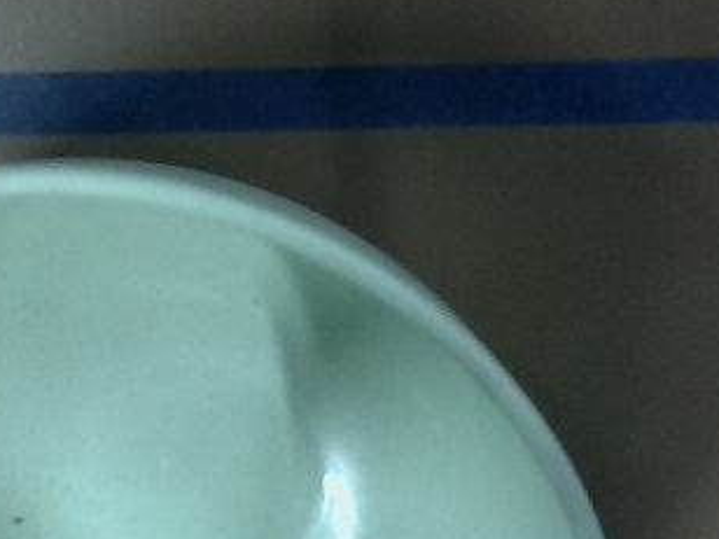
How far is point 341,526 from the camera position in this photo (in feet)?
0.610

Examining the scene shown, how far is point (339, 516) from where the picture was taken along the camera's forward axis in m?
0.186

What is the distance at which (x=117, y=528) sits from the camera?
19.1cm

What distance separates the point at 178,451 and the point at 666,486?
0.275 ft

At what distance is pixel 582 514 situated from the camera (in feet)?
0.430

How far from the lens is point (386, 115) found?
0.170 meters

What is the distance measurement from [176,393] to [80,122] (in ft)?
0.156

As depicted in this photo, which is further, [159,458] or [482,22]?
[159,458]

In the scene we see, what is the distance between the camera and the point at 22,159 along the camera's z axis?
0.570 feet

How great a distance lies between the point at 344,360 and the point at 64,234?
48 mm

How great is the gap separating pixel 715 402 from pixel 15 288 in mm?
117

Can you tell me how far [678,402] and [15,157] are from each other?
11.7cm

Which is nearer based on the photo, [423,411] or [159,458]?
[423,411]

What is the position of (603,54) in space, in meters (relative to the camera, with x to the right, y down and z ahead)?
(0.037, -0.033, 0.166)

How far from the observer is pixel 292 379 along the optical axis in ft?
0.584

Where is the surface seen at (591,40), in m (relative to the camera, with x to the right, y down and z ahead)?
(0.035, -0.035, 0.166)

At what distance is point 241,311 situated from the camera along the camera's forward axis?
0.571ft

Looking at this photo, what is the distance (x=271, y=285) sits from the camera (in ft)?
0.559

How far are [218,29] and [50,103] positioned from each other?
1.17 inches

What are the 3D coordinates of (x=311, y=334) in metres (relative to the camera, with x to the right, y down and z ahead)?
(-0.008, 0.010, 0.173)
